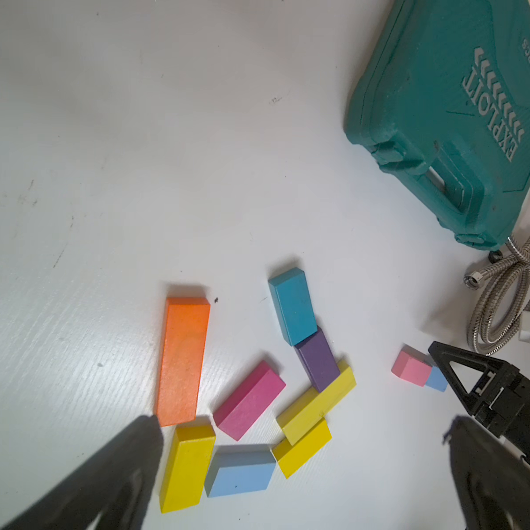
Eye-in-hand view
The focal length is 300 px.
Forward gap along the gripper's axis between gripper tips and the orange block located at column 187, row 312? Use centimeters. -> 10.8
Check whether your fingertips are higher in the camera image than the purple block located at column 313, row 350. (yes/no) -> no
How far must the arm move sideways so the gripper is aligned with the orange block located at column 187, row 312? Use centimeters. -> 8.3 left
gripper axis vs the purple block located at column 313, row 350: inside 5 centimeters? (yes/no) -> no
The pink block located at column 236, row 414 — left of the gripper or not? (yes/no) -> yes
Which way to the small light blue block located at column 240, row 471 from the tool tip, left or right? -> left
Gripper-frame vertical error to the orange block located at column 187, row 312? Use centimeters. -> 3.3 down
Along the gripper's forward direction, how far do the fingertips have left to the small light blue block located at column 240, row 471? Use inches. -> 3.8
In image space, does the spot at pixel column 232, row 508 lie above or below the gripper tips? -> below
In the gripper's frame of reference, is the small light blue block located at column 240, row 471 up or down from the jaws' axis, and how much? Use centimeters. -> 18.7 down
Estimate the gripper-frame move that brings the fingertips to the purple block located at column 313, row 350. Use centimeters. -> 0.7 right, 10.8 down and 15.4 forward
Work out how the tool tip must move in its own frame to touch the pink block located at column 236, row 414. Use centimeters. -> 5.8 left, 13.2 down and 10.8 forward
